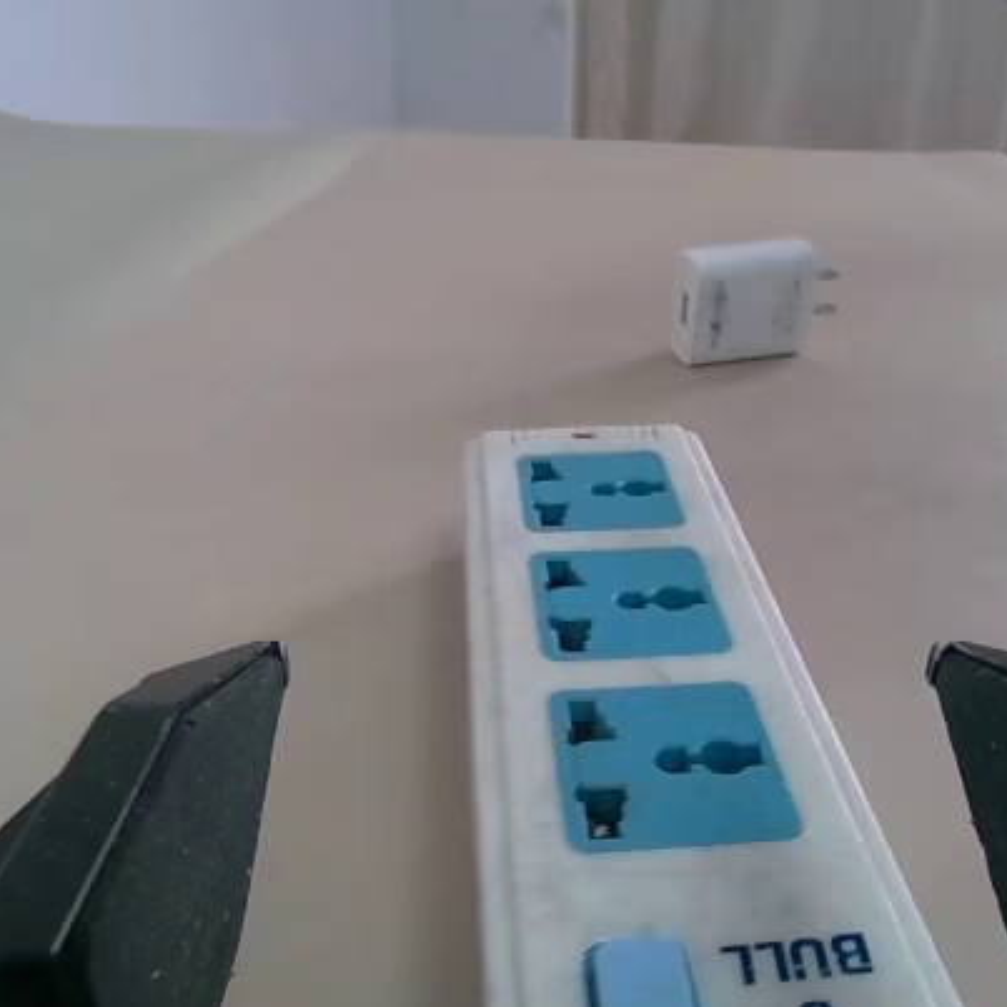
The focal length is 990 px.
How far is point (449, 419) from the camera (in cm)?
31.3
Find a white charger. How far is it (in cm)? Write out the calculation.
Position in the image: (747, 301)
Opposite edges: (675, 304), (812, 304)
Size in the image = 812 - 675 = 137 px
Physical size ~ 4.9 cm
Depth = focal length * physical size / size in the image = 990 * 4.9 / 137 = 35.4 cm
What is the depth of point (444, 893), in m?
0.168
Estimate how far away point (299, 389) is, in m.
0.334
